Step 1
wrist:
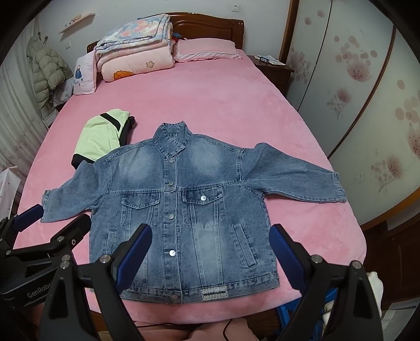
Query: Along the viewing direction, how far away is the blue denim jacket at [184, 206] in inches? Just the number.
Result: 18.4
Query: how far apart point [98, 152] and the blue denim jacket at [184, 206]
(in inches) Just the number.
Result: 16.4
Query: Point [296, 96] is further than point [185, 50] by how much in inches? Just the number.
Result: 16.7
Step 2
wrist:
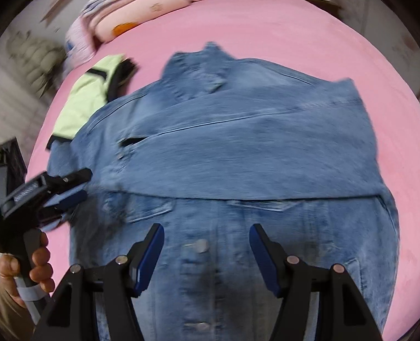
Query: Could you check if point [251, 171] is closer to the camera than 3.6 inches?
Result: No.
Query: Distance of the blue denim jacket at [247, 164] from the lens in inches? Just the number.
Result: 8.3
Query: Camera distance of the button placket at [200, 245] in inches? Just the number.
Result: 7.2
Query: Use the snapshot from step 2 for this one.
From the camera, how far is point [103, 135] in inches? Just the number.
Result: 11.8
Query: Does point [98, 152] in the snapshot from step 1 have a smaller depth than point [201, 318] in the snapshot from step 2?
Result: No.
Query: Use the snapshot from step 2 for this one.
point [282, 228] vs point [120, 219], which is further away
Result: point [120, 219]
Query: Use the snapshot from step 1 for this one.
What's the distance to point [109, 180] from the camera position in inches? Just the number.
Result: 19.4
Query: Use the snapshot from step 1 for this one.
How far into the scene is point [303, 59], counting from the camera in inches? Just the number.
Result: 46.4
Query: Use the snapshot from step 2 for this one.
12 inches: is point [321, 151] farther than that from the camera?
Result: No.
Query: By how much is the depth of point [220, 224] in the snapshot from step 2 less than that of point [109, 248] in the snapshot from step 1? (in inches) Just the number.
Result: 7.1
